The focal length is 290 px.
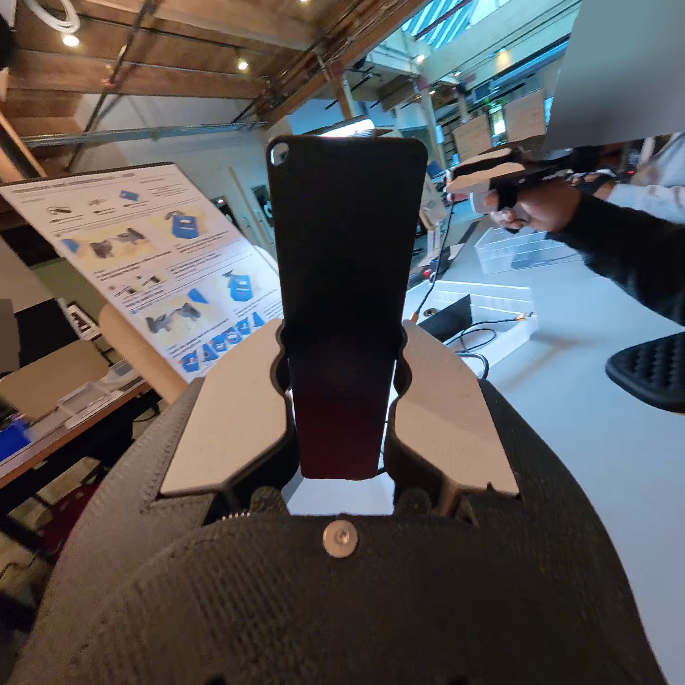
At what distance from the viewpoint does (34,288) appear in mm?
4266

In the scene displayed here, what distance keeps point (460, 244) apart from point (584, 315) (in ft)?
3.092

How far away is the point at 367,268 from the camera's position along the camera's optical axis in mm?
100

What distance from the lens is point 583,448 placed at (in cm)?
34.4

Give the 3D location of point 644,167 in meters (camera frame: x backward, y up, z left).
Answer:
(-0.872, 0.531, -0.918)

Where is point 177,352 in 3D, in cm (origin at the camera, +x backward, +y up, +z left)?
(-45.3, -1.5, 26.0)

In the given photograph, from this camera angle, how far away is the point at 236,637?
0.130 feet

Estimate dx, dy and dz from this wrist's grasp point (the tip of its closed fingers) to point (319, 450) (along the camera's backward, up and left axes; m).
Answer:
(-0.005, -0.065, 0.012)

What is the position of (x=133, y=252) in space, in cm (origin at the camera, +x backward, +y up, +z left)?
(-47.6, 15.0, 34.5)

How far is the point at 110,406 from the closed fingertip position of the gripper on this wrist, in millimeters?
1561

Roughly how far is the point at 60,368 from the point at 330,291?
169.6 centimetres

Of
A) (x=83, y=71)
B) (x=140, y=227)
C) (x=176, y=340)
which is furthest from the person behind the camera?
(x=83, y=71)

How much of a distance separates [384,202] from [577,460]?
403mm

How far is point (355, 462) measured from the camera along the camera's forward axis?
154 millimetres

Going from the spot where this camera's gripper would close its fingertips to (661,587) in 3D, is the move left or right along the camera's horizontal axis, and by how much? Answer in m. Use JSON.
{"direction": "right", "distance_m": 0.256}

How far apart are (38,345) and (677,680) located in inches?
69.94

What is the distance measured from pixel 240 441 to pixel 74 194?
629 millimetres

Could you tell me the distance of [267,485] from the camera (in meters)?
0.070

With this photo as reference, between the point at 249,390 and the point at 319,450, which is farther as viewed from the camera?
the point at 319,450

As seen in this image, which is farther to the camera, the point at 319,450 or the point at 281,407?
the point at 319,450

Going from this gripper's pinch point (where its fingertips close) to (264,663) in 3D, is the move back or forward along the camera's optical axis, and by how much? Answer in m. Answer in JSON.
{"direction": "back", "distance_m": 0.107}

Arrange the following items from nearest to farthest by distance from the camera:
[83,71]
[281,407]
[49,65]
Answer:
1. [281,407]
2. [49,65]
3. [83,71]

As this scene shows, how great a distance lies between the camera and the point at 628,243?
0.356 meters

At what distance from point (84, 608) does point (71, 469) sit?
3561 mm

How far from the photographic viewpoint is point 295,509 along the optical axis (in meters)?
0.427

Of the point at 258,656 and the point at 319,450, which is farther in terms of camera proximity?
the point at 319,450

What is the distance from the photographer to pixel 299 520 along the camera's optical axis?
52 mm
